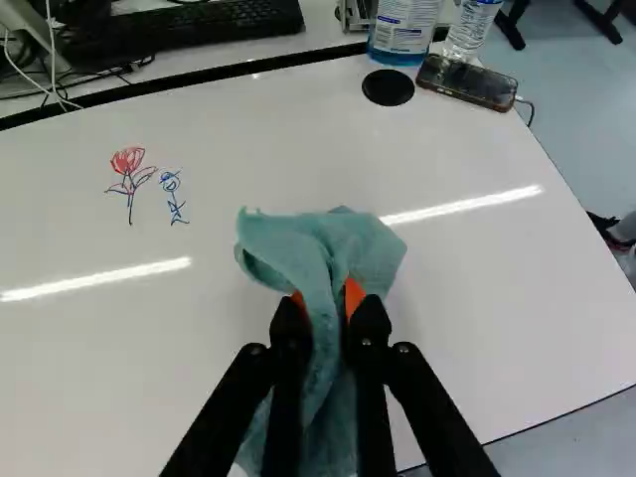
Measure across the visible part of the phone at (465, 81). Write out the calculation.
Actual size ≈ 16.1 cm
Endpoints: (421, 67), (514, 97)
Apparent size = √((514 − 421)² + (97 − 67)²) = 98 px
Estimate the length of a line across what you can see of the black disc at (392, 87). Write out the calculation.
Actual size ≈ 8.9 cm
Endpoints: (362, 87), (413, 87)
Apparent size = 413 − 362 = 51 px
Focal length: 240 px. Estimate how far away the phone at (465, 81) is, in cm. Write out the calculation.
Distance from the camera = focal length × actual size / apparent size = 240 × 16.1 / 98 = 39.4 cm
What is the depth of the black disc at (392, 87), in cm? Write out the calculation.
Distance from the camera = focal length × actual size / apparent size = 240 × 8.9 / 51 = 41.9 cm
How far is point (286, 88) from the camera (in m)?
0.413
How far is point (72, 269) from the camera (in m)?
0.302
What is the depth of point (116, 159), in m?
0.363
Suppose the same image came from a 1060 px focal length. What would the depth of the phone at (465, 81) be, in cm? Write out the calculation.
Distance from the camera = focal length × actual size / apparent size = 1060 × 16.1 / 98 = 174.1 cm
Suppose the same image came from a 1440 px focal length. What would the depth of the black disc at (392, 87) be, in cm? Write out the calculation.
Distance from the camera = focal length × actual size / apparent size = 1440 × 8.9 / 51 = 251.3 cm
